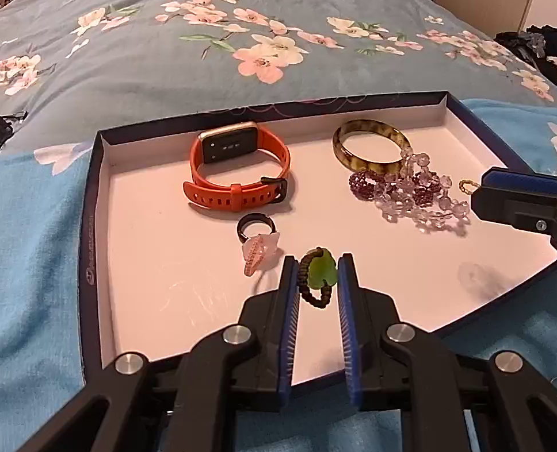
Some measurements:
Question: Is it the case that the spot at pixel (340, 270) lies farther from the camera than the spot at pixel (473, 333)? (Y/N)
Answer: N

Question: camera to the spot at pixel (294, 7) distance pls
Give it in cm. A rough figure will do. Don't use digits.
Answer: seventy-seven centimetres

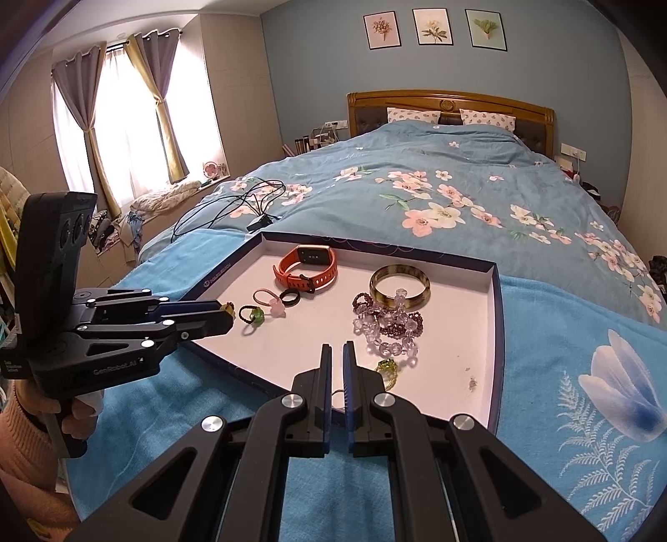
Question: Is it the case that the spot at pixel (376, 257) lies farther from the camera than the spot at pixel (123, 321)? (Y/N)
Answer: Y

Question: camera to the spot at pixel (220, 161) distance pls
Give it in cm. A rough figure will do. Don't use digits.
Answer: two hundred twelve centimetres

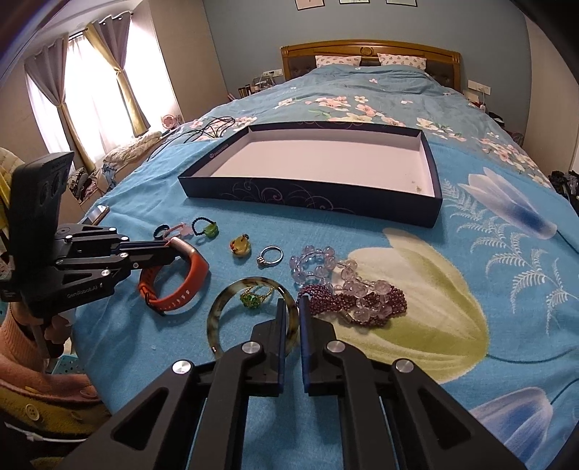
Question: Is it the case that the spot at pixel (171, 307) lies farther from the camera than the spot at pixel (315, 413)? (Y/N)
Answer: Y

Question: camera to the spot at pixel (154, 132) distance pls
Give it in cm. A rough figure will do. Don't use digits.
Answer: one hundred eighty-one centimetres

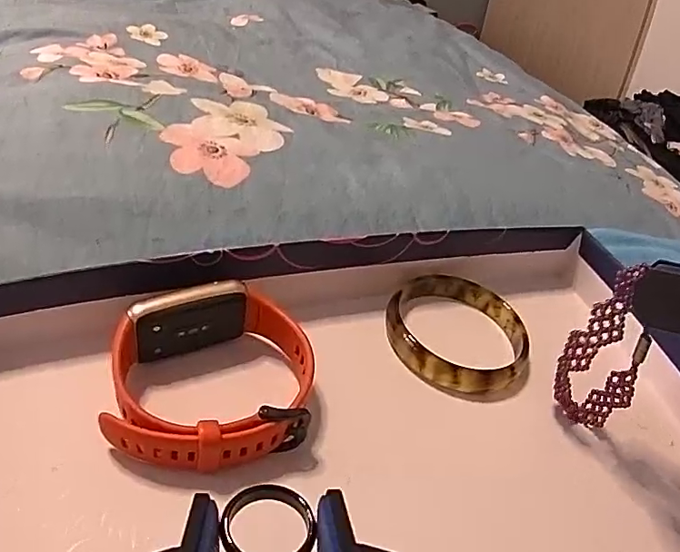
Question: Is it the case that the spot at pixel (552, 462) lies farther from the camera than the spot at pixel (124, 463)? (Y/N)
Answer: Y

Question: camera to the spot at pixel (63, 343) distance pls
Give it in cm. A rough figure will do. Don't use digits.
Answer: eighteen centimetres

